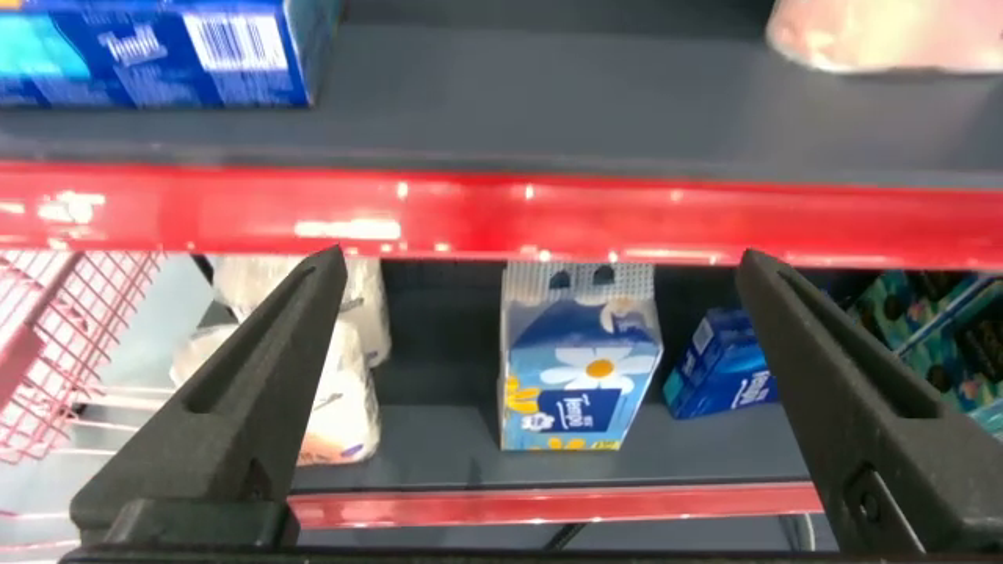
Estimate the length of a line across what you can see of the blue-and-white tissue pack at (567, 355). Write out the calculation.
Physical size ≈ 13.8 cm
Edge pixels: (502, 355), (660, 355)
Apparent size = 660 - 502 = 158 px
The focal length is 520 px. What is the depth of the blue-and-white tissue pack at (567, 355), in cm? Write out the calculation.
Distance from the camera = focal length · physical size / apparent size = 520 · 13.8 / 158 = 45.4 cm
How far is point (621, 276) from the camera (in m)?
0.457
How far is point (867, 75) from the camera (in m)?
0.315
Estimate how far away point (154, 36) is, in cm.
22.9
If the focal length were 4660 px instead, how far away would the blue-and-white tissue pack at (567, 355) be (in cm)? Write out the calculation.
Distance from the camera = focal length · physical size / apparent size = 4660 · 13.8 / 158 = 407.0 cm
